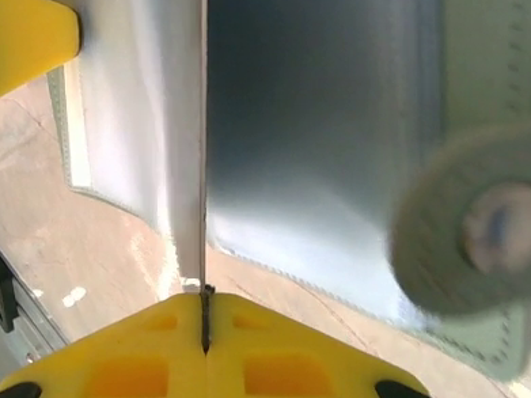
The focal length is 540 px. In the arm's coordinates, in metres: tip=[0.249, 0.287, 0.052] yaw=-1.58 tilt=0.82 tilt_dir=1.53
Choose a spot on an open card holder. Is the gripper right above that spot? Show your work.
Open card holder: pixel (313, 67)
Going straight down, the gripper lands at: (329, 233)
Offset right in the picture ≈ -0.007 m
Offset up in the picture ≈ 0.037 m
Picture right, in the arm's axes = (cos(yaw), sin(yaw)) = (cos(-1.58), sin(-1.58)) = (-0.009, -1.000)
Picture up, in the arm's axes = (-sin(yaw), cos(yaw)) = (1.000, -0.009)
Move = offset right × picture right + offset up × picture up = -0.007 × (-0.009, -1.000) + 0.037 × (1.000, -0.009) = (0.037, 0.007) m
Target = tip + move = (0.249, 0.287) + (0.037, 0.007) = (0.286, 0.294) m
Distance to move = √(0.037² + 0.007²) = 0.038 m
Lined up (within 0.02 m)? 0.038 ≥ 0.02, so no
